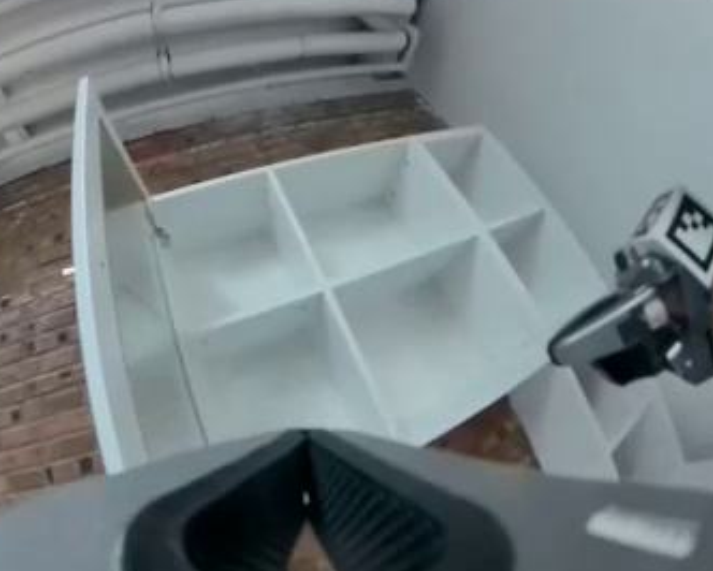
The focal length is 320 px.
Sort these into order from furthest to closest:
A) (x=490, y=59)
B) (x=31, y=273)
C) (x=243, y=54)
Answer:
(x=490, y=59) → (x=243, y=54) → (x=31, y=273)

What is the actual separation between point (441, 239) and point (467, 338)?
0.942 feet

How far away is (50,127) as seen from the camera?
2.624ft

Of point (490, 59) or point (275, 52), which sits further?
point (490, 59)

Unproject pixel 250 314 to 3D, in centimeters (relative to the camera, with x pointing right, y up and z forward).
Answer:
(-18.9, -5.4, 55.7)

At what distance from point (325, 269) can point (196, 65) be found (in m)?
0.840

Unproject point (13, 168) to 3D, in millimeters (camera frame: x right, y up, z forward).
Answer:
(-1312, 466, 779)

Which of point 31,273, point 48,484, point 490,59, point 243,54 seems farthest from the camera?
point 490,59

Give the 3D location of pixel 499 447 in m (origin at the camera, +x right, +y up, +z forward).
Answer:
(0.406, -0.443, 0.846)

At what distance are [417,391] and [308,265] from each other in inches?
18.09

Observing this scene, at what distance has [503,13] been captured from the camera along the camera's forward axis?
98.2 centimetres

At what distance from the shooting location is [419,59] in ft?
4.705

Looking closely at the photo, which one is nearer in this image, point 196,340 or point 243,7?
point 196,340

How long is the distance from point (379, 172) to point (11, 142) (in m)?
1.361

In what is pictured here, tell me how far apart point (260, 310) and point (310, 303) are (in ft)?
0.353

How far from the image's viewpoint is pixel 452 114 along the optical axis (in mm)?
1429

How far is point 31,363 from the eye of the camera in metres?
0.623

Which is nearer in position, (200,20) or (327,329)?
(327,329)

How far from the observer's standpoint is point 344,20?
1.275m

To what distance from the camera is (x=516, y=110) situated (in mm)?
1146

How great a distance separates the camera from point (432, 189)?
0.863m

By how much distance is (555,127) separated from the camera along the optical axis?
3.415ft

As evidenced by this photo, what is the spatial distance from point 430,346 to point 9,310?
129.1 cm
